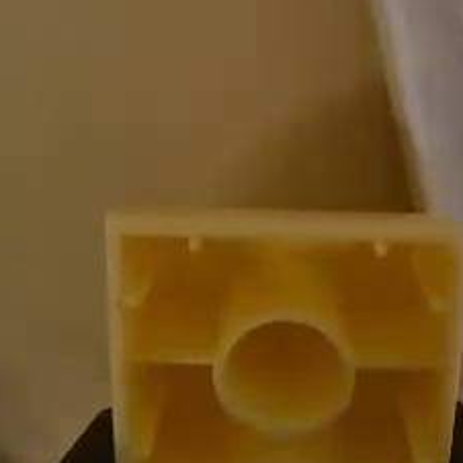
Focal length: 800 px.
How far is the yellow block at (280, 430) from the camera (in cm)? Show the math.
Actual size ≈ 3.0 cm
Opposite edges: (115, 430), (449, 430)
Size in pixels = 449 - 115 = 334 px
Depth = focal length × actual size / size in pixels = 800 × 3.0 / 334 = 7.2 cm
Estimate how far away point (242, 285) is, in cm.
7.0
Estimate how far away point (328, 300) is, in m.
0.070
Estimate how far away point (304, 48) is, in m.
0.097
